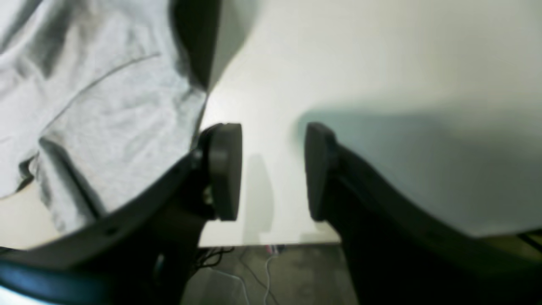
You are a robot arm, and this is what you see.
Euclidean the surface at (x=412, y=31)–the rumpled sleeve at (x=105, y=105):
218 millimeters
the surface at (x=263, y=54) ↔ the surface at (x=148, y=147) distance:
117 millimeters
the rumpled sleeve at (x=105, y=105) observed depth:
187 millimeters
